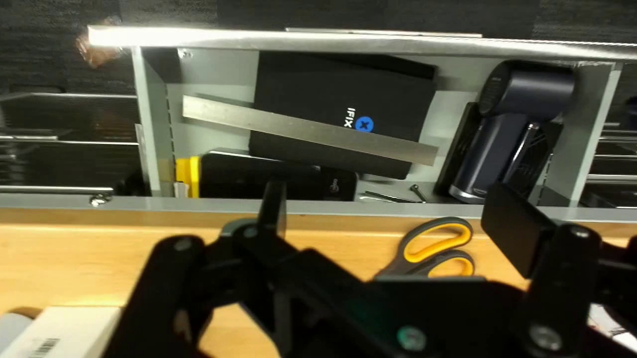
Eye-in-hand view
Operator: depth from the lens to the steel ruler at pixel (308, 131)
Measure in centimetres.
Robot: 44.5 centimetres
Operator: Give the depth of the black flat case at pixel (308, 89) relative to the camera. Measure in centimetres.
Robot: 42.9 centimetres
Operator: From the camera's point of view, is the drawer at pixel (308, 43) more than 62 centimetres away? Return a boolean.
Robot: false
